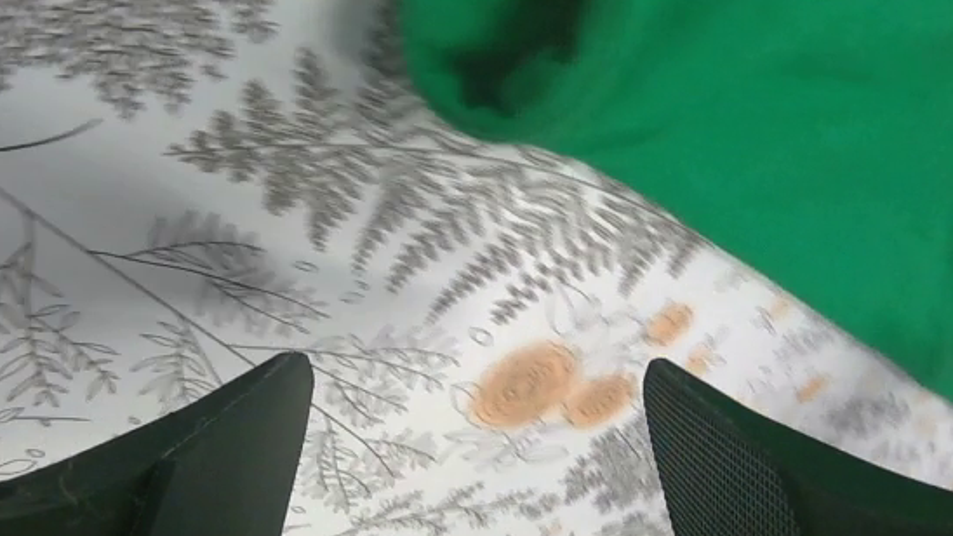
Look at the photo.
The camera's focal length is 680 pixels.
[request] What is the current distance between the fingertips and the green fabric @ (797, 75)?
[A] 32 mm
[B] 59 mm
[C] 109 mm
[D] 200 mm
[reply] C
